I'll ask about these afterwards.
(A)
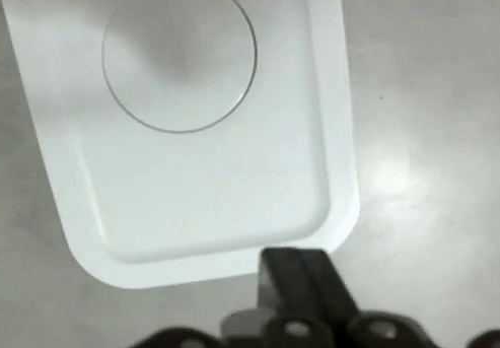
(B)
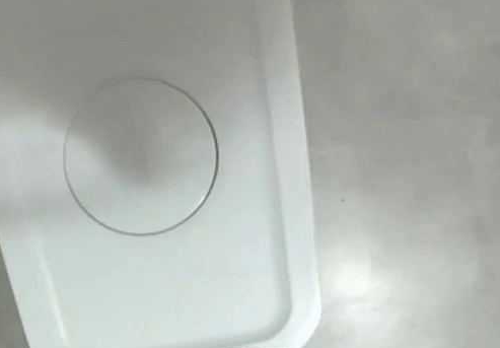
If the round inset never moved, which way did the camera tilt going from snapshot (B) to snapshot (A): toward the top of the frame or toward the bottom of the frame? toward the bottom of the frame
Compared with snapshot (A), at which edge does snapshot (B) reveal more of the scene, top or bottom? top
